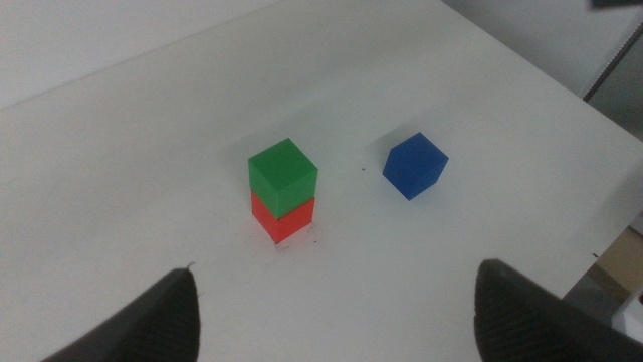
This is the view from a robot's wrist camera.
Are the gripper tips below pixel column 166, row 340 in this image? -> No.
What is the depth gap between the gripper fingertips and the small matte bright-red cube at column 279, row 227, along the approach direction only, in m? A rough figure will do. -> 0.34 m.
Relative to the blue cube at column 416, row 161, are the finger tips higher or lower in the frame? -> Lower.
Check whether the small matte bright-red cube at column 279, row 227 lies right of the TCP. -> No.
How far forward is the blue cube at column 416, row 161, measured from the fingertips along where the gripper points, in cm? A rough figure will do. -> 41 cm.
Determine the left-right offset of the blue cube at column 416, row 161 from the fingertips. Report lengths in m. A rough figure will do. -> 0.11 m to the right.
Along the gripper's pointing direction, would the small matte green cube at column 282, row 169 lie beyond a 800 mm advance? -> No.
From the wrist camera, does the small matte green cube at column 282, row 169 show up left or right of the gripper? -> Left.
